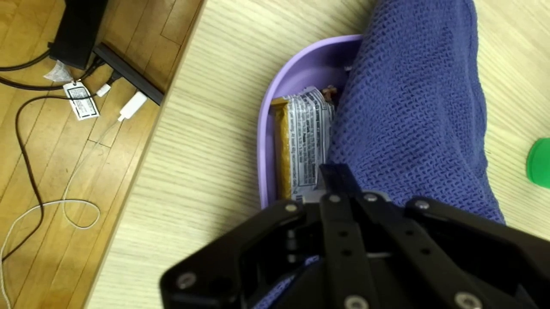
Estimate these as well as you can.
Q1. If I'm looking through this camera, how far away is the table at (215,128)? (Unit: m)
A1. 0.211 m.

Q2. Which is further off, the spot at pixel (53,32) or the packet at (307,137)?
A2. The spot at pixel (53,32) is the farther one.

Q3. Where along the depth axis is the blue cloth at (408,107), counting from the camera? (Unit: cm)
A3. Maybe 21.6 cm.

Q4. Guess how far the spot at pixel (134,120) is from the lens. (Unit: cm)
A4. 85.1 cm from the camera.

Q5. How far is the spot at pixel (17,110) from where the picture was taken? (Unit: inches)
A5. 29.5 in or so.

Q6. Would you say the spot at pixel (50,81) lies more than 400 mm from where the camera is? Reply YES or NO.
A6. YES

